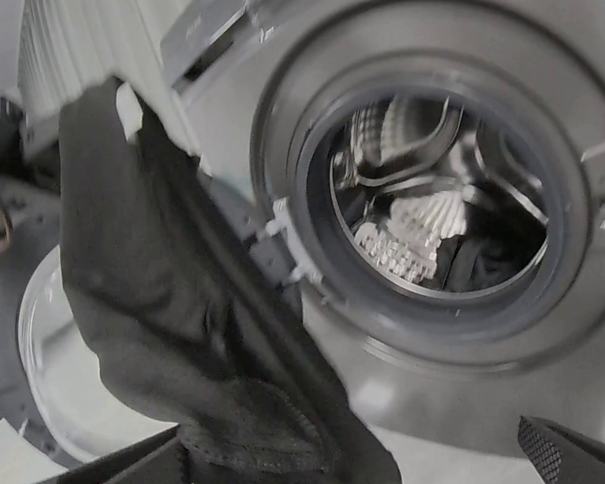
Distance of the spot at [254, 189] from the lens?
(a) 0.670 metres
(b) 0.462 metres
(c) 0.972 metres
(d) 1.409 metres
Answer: b
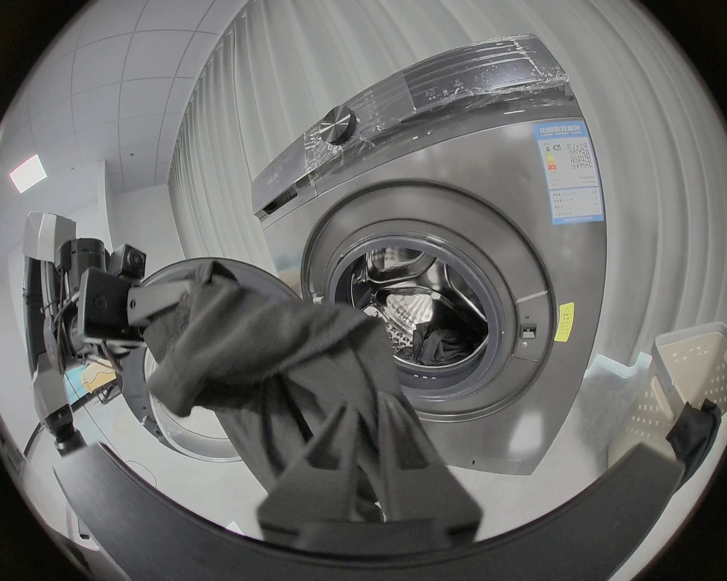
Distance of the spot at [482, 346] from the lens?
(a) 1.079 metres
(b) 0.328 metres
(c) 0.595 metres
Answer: b
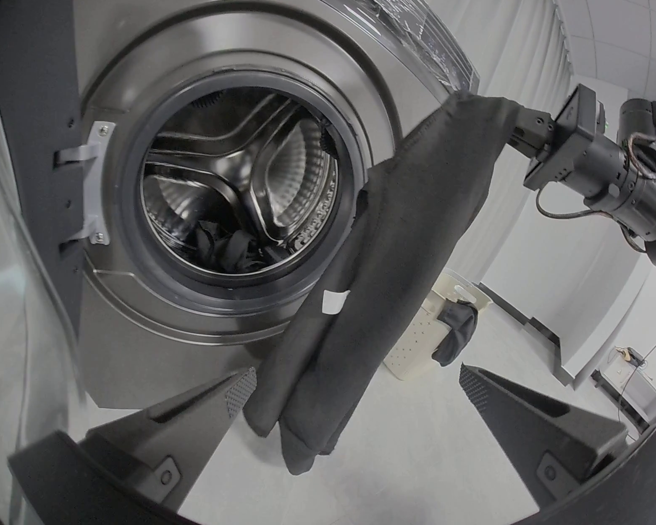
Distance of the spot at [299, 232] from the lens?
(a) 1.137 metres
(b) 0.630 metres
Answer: b
